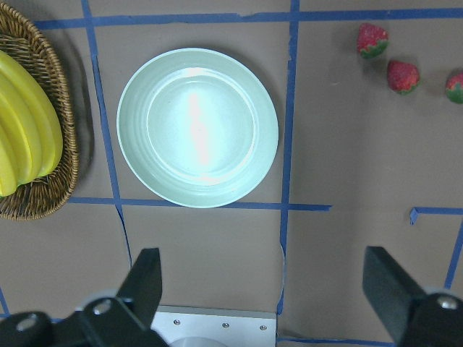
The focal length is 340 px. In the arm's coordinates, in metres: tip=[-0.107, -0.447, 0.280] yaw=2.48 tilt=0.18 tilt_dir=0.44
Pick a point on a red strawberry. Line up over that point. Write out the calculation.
Red strawberry: at (373, 37)
Spot straight below the gripper: (268, 125)
Error right in the image ~ 0.107 m
Error up in the image ~ 0.095 m
Image right, in the arm's axes = (cos(yaw), sin(yaw)) = (cos(2.48), sin(2.48)) = (-0.789, 0.614)
Image up, in the arm's axes = (-sin(yaw), cos(yaw)) = (-0.614, -0.789)
Move = error right * image right + error up * image up = 0.107 * (-0.789, 0.614) + 0.095 * (-0.614, -0.789) = (-0.143, -0.009) m
Goal = tip + move = (-0.107, -0.447) + (-0.143, -0.009) = (-0.250, -0.456) m
Distance to move = sqrt((-0.143)**2 + (-0.009)**2) = 0.143 m
Lined up to begin with (within 0.02 m)? 0.143 >= 0.02, so no
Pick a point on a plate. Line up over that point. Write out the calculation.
Plate: at (198, 124)
Spot straight below the gripper: (268, 125)
Error right in the image ~ -0.087 m
Error up in the image ~ -0.001 m
Image right, in the arm's axes = (cos(yaw), sin(yaw)) = (cos(2.48), sin(2.48)) = (-0.789, 0.614)
Image up, in the arm's axes = (-sin(yaw), cos(yaw)) = (-0.614, -0.789)
Move = error right * image right + error up * image up = -0.087 * (-0.789, 0.614) + (-0.001) * (-0.614, -0.789) = (0.069, -0.053) m
Goal = tip + move = (-0.107, -0.447) + (0.069, -0.053) = (-0.038, -0.500) m
Distance to move = sqrt(0.069**2 + (-0.053)**2) = 0.087 m
Lined up to begin with (within 0.02 m)? 0.087 >= 0.02, so no
